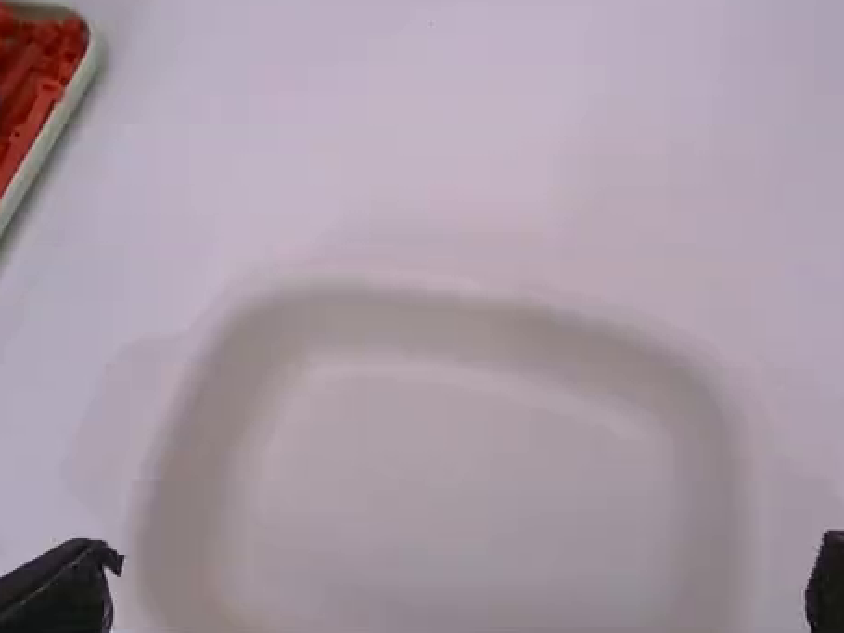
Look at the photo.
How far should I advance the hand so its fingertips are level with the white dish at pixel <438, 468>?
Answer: 142 mm in the pointing direction.
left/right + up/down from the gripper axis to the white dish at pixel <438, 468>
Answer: Go 9 mm to the left and 93 mm down.
